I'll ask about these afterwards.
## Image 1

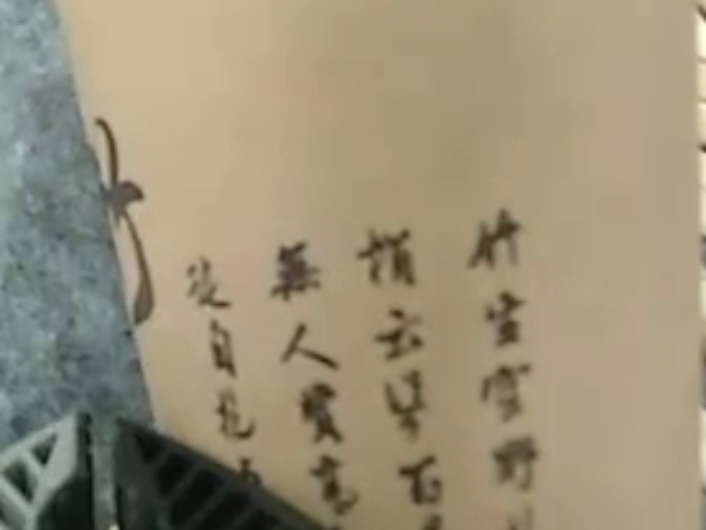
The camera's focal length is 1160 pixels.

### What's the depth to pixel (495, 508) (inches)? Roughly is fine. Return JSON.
{"answer_in": 5}

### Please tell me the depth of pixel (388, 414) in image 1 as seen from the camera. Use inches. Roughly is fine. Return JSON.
{"answer_in": 5}

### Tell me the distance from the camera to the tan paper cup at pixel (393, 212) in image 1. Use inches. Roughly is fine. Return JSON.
{"answer_in": 4}

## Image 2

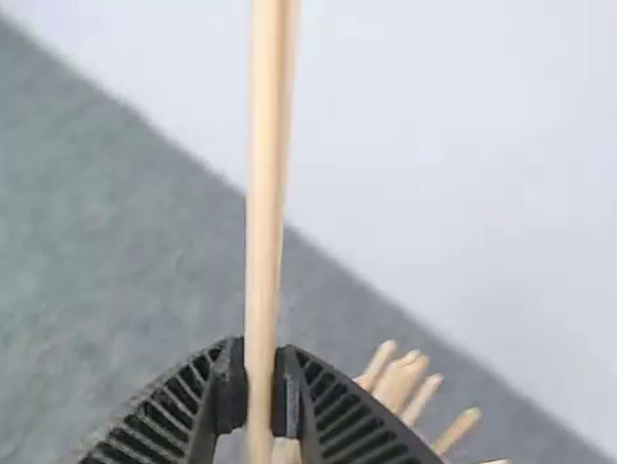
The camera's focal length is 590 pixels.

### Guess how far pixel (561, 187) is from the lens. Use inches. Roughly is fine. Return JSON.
{"answer_in": 17}

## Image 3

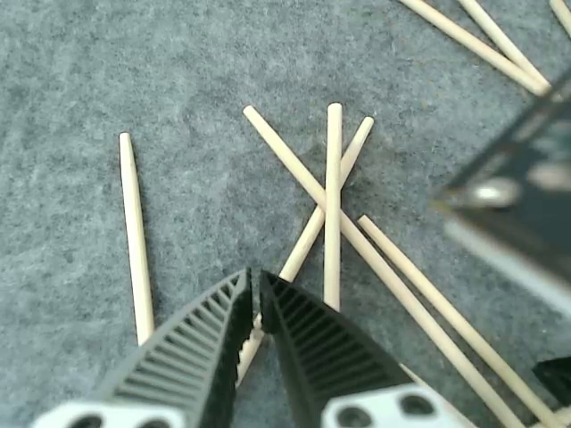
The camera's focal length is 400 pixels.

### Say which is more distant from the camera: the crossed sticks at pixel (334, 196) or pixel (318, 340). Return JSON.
{"answer": "crossed sticks at pixel (334, 196)"}

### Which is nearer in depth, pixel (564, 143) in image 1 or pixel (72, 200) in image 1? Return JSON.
{"answer": "pixel (564, 143) in image 1"}

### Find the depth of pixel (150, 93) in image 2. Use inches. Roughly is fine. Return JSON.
{"answer_in": 22}

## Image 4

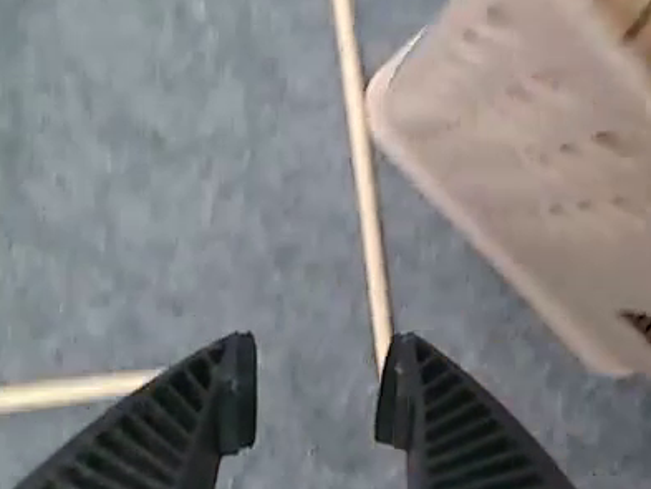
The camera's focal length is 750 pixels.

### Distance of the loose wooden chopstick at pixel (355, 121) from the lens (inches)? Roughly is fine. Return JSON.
{"answer_in": 10}

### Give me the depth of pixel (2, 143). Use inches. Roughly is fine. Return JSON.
{"answer_in": 10}

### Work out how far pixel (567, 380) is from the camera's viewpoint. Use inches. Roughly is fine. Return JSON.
{"answer_in": 10}

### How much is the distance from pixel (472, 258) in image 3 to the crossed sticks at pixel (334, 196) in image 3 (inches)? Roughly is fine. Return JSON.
{"answer_in": 3}

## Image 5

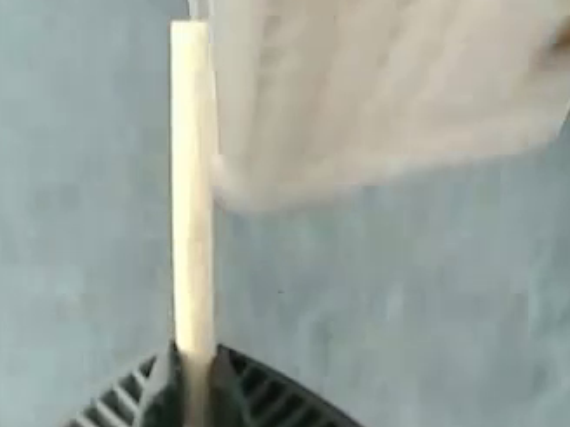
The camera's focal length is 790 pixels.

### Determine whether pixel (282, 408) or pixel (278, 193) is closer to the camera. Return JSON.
{"answer": "pixel (282, 408)"}

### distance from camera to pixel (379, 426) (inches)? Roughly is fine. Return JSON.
{"answer_in": 10}

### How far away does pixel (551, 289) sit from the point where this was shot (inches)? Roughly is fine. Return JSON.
{"answer_in": 11}

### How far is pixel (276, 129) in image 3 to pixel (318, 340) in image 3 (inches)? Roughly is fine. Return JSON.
{"answer_in": 4}

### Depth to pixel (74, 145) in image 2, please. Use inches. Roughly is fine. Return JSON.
{"answer_in": 21}

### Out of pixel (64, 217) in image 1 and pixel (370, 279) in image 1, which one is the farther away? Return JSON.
{"answer": "pixel (64, 217) in image 1"}

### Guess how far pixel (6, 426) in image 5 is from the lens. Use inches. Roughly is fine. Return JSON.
{"answer_in": 9}

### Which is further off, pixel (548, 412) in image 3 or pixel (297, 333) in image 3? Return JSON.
{"answer": "pixel (548, 412) in image 3"}

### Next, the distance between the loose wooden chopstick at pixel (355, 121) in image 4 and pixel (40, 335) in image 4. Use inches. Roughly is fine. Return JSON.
{"answer_in": 5}

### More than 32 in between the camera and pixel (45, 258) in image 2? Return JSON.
{"answer": false}

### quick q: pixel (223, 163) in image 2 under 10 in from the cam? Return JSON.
{"answer": false}

